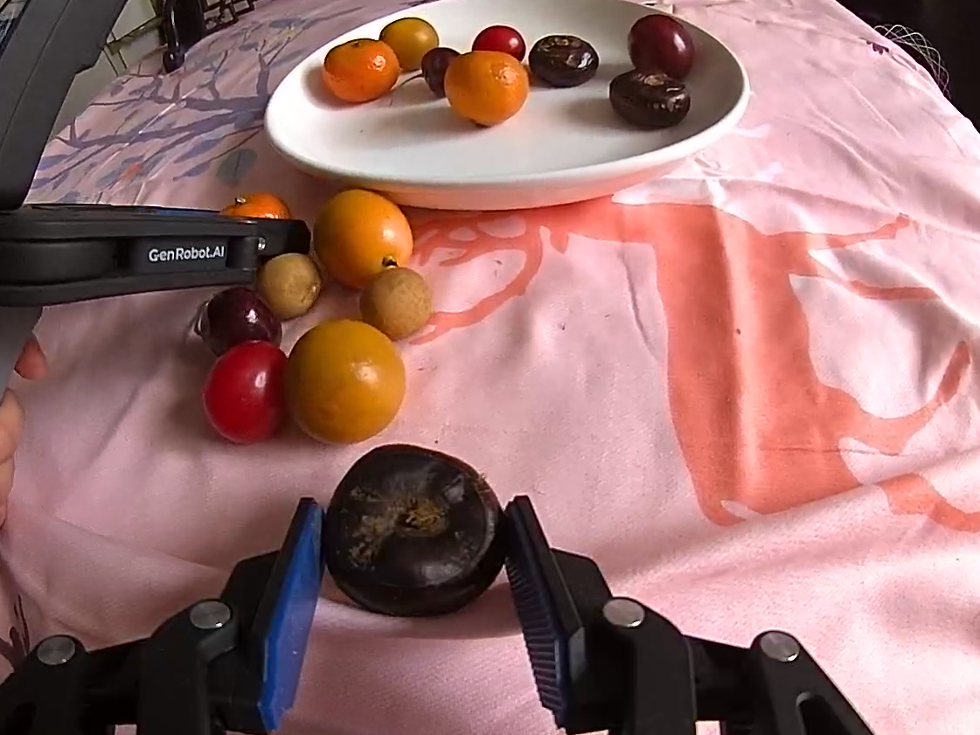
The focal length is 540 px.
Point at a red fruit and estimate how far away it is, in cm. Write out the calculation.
Pixel: (243, 395)
Endpoints: (243, 443), (245, 343)
Span in the image = √((245 - 243)² + (443 - 343)²) = 100 px
Real span ≈ 3.1 cm
Distance = focal length · real span / span in the image = 540 · 3.1 / 100 = 16.7 cm
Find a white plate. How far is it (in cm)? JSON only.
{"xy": [404, 142], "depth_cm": 25.1}
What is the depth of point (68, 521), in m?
0.162
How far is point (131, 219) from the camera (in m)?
0.117
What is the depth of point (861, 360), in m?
0.136
